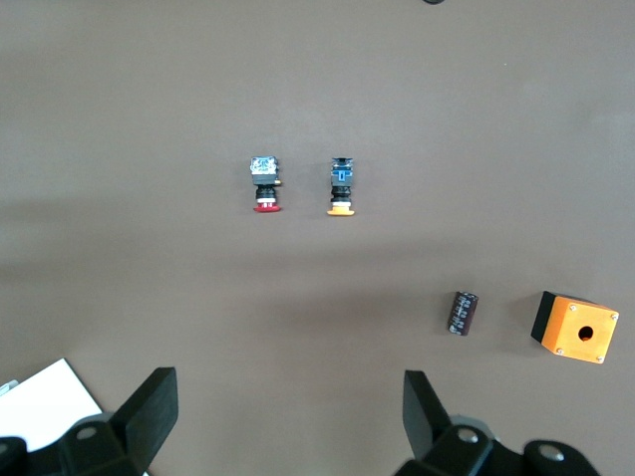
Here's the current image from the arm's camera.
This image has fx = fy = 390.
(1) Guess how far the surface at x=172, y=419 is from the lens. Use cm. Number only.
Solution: 14.6
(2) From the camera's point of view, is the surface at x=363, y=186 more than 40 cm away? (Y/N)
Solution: Y
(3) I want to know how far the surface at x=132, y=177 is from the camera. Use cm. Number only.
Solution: 58.0
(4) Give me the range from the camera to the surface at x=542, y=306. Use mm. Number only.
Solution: 582
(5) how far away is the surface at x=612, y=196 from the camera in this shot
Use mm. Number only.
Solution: 563
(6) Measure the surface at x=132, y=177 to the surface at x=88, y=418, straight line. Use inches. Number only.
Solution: 20.8
